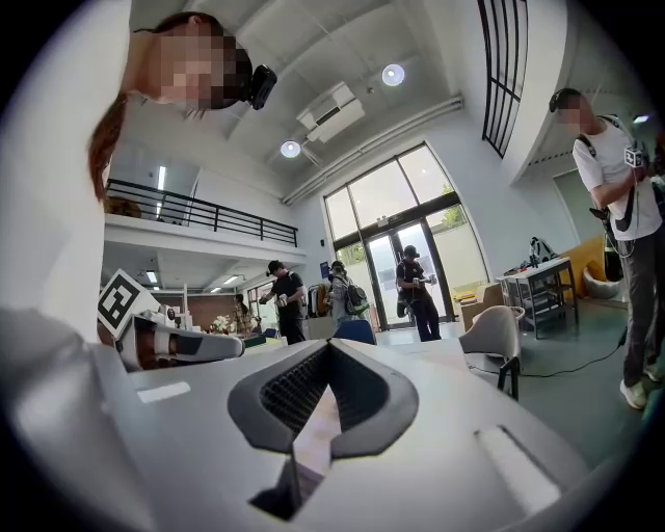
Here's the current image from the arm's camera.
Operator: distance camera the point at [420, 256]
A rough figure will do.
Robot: around 340 centimetres
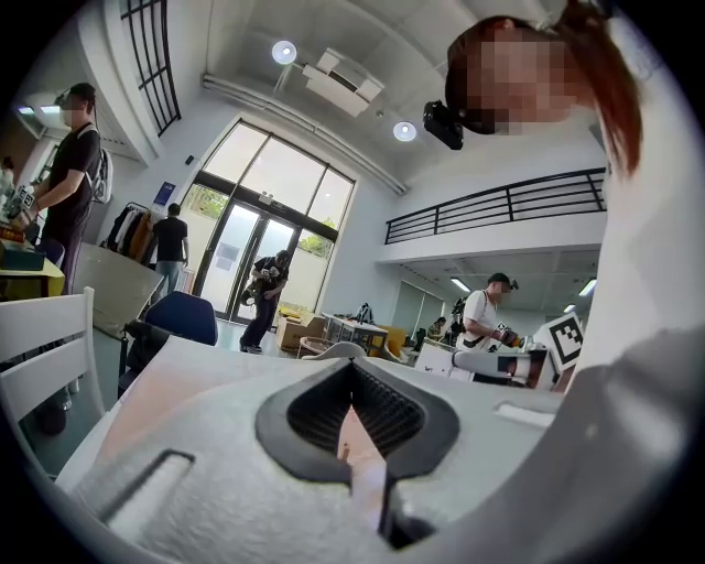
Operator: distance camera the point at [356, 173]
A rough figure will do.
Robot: around 418 centimetres
